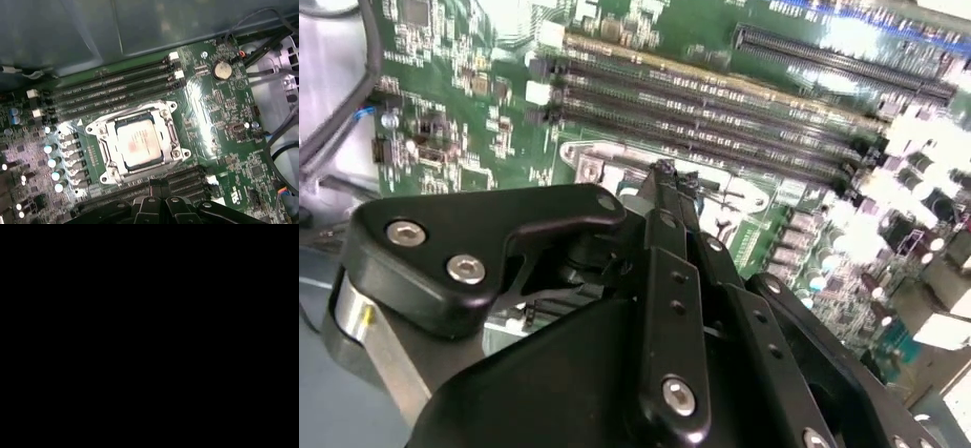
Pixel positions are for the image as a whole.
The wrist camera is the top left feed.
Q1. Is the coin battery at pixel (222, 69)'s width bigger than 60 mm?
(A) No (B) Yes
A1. A

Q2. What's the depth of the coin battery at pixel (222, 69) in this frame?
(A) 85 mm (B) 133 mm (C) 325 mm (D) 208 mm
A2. D

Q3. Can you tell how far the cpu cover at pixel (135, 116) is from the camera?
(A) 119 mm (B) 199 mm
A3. B

